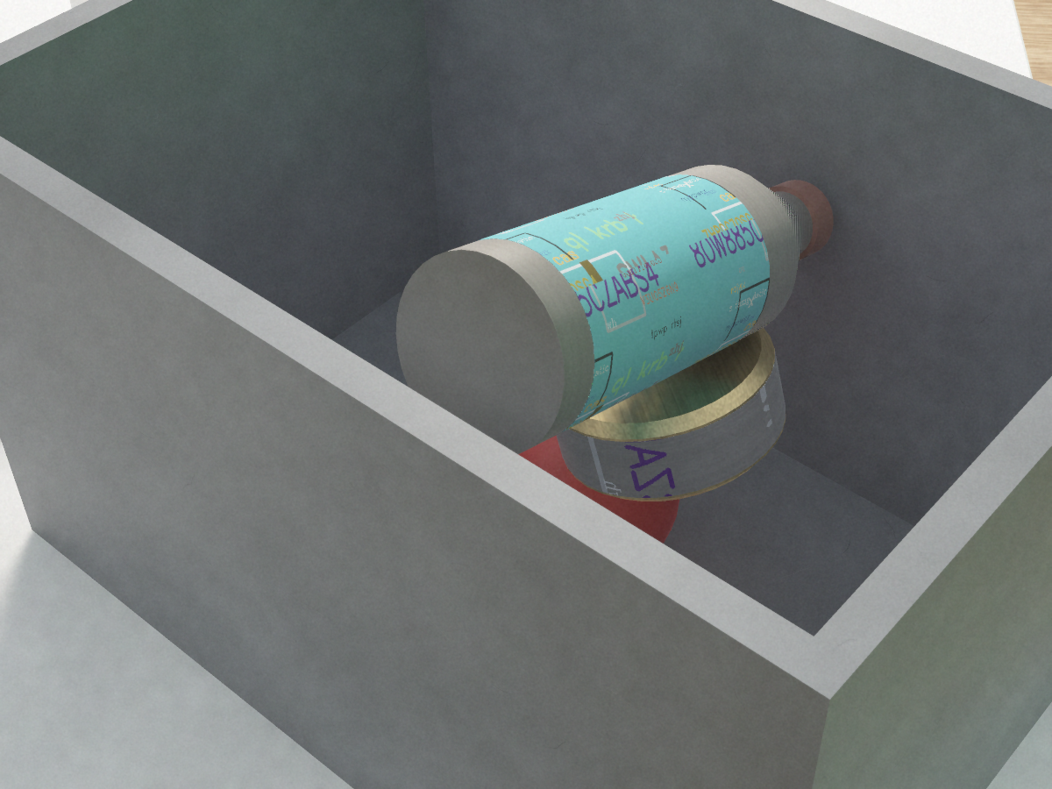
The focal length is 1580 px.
viewer distance to the bottle at pixel (603, 299):
18.1 in
estimated depth of pixel (1, 449):
28.5 in
camera range to pixel (502, 66):
27.5 in
